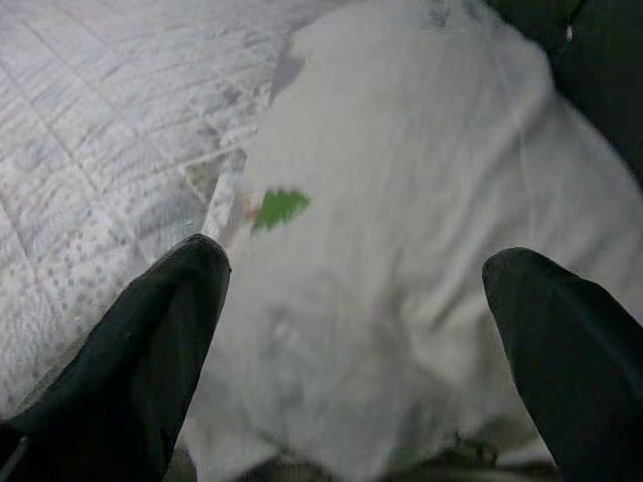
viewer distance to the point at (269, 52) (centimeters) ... 80.9
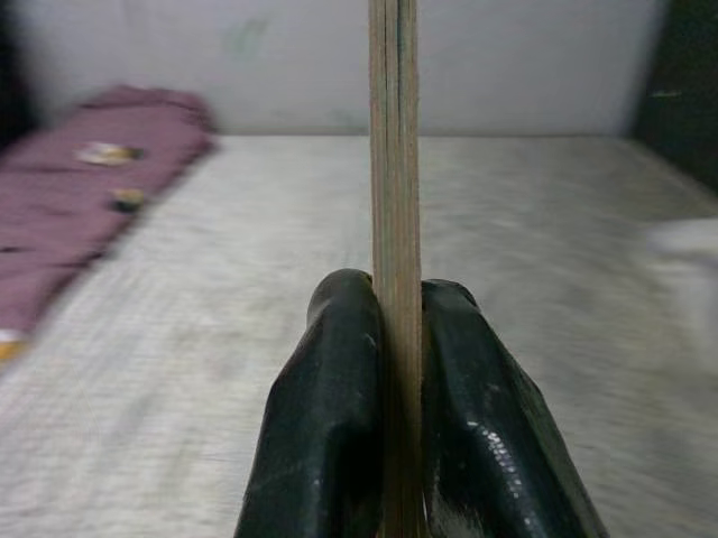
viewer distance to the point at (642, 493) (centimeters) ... 44.4
